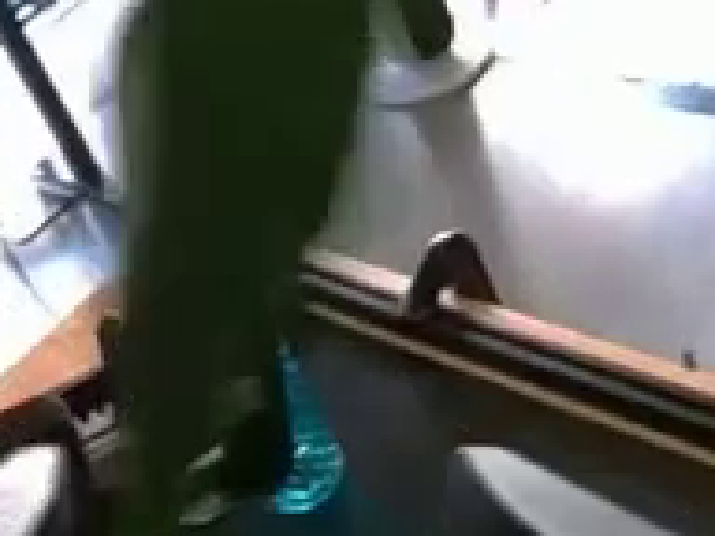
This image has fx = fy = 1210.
What's the depth of the surface at x=605, y=221 in this frame (meters)? Roughly is fine. Return JSON.
Answer: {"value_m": 2.2}
How far into the scene is the surface at x=351, y=407, counting from the camera (meters)? Roughly is fine. Return JSON.
Answer: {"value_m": 0.8}
Tell which is farther away: the surface at x=541, y=400 or the surface at x=42, y=94. Return JSON.
Answer: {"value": "surface at x=42, y=94"}
Judging from the image, how far is the surface at x=541, y=400 from the surface at x=605, y=221 (meters)? Roughly is fine. Return JSON.
Answer: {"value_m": 1.6}
How far from the camera would you say the surface at x=415, y=526 is (meters)? Roughly is fine. Return JSON.
Answer: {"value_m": 0.7}
distance the surface at x=459, y=102 and the surface at x=631, y=243
Report lengths in meters. Roughly is fine. Return JSON.
Answer: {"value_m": 0.7}
